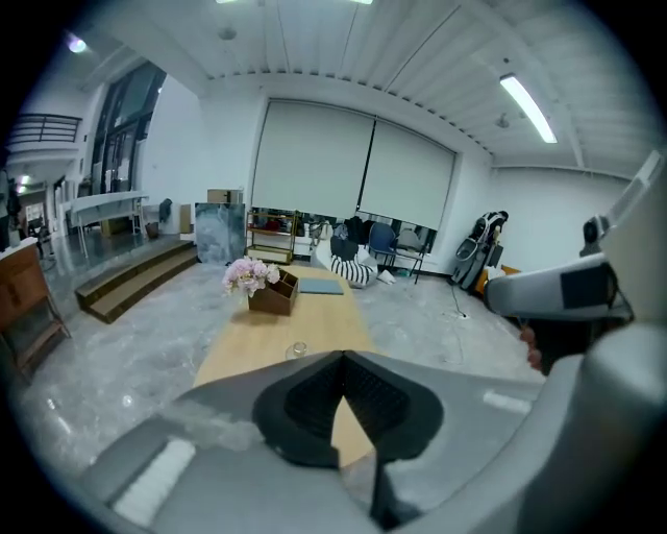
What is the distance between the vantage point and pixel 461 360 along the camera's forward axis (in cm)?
104.2

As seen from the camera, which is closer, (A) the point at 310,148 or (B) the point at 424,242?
(A) the point at 310,148

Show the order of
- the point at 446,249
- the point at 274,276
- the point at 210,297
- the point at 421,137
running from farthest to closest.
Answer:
the point at 446,249 > the point at 421,137 > the point at 210,297 > the point at 274,276

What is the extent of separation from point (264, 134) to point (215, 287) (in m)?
2.412

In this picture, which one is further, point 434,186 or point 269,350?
point 434,186

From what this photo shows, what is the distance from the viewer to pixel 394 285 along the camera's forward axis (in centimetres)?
229.9

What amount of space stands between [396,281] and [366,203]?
4.521 feet

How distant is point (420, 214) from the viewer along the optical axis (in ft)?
8.699

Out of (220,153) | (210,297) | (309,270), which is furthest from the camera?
(220,153)

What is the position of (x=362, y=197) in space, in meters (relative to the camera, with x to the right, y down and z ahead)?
(0.414, -1.221, 2.477)

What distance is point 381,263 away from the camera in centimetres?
273.4

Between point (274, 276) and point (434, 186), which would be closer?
point (274, 276)

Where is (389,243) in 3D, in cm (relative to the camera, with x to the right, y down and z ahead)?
(86.8, -45.6, 254.8)

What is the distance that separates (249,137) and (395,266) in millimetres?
3271

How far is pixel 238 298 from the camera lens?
4.389 feet

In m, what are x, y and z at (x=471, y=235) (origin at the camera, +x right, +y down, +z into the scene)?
(2.465, -0.655, 2.354)

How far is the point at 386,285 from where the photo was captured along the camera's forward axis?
2.247 m

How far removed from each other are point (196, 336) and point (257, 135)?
9.052 ft

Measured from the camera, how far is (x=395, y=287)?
88.12 inches

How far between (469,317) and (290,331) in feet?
7.500

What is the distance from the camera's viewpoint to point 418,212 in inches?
103.73

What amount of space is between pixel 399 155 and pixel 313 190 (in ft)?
5.229

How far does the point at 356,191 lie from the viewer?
244.8cm
